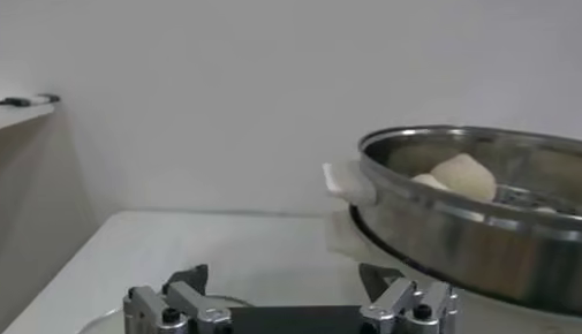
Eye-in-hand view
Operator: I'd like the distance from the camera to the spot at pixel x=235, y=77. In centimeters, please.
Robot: The spot at pixel x=235, y=77 sits about 65.4 centimeters away.
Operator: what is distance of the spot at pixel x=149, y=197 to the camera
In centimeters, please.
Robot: I'd say 71.7 centimeters.
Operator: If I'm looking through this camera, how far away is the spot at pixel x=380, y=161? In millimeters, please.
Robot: 458 millimeters.
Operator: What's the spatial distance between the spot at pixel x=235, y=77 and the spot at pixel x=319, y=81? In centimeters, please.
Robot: Roughly 14.5 centimeters in a straight line.
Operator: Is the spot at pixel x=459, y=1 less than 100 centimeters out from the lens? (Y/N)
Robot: Y
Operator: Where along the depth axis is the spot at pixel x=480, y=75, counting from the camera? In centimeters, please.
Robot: Its depth is about 66.5 centimeters.
